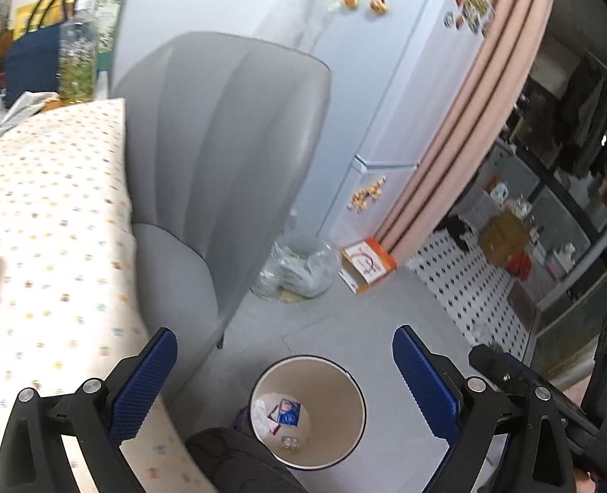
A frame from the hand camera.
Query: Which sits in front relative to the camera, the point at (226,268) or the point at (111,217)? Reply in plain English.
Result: the point at (111,217)
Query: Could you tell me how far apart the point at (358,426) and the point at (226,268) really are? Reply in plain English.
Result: Approximately 16.5 inches.
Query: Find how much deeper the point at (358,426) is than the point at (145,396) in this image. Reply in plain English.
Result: Estimated 15.3 inches.
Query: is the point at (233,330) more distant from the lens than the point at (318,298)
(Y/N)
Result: N.
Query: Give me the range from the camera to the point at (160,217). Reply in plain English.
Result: Around 22.8 inches.
